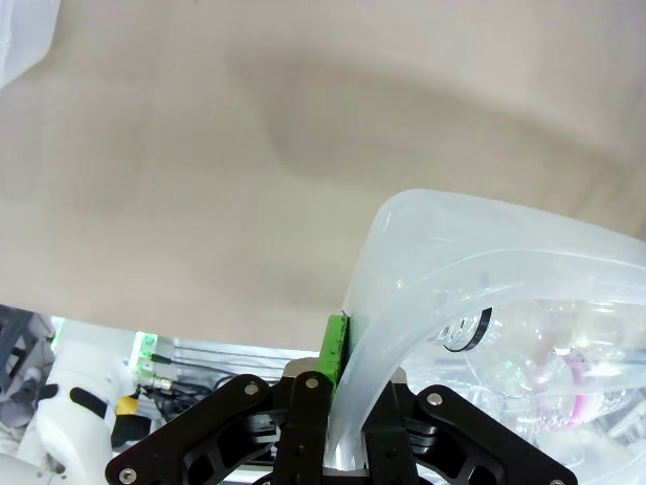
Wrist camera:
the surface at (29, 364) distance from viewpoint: 158.4 centimetres
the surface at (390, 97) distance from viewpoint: 26.4 centimetres
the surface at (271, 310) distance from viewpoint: 37.8 centimetres
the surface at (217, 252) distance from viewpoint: 33.1 centimetres
